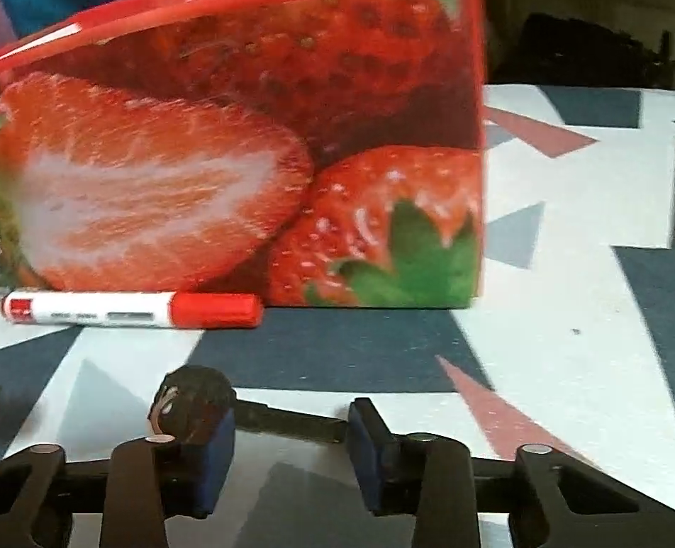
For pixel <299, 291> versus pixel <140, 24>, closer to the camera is pixel <140, 24>.
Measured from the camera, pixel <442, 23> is 0.14 meters away.
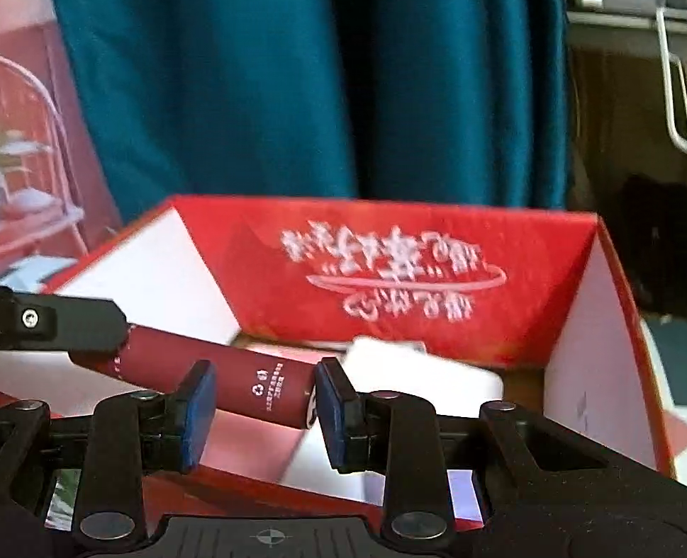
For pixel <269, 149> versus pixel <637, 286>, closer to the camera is pixel <269, 149>.
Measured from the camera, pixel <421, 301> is 0.35 meters away.
